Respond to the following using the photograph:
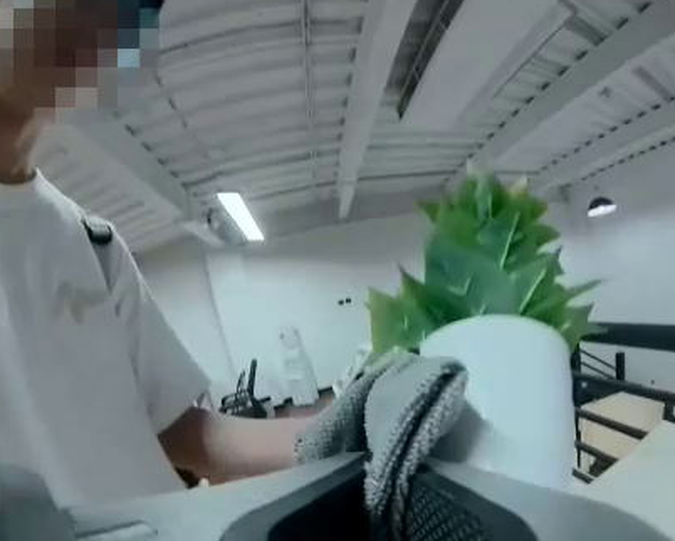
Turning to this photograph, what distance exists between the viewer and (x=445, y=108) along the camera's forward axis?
1.832 metres

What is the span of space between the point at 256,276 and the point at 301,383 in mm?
1738

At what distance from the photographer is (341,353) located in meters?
3.859

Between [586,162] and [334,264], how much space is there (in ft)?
14.534

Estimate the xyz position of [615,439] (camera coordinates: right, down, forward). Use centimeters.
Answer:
(296.8, 167.9, 129.7)

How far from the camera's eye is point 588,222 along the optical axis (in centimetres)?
389.2

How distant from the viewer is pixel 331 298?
3965mm

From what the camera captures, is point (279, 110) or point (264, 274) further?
point (264, 274)

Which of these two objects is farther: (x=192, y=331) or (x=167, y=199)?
(x=192, y=331)

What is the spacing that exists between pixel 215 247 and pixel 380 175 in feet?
8.508

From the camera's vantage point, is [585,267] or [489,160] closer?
[489,160]

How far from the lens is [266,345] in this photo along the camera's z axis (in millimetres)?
3703

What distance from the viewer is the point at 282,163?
285.3 centimetres

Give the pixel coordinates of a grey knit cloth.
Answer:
(400, 407)

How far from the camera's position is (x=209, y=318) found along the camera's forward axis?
3.741m

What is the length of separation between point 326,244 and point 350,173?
4.611ft

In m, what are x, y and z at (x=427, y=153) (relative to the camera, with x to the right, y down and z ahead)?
(1.106, -1.570, 3.155)

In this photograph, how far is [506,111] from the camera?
7.469 feet
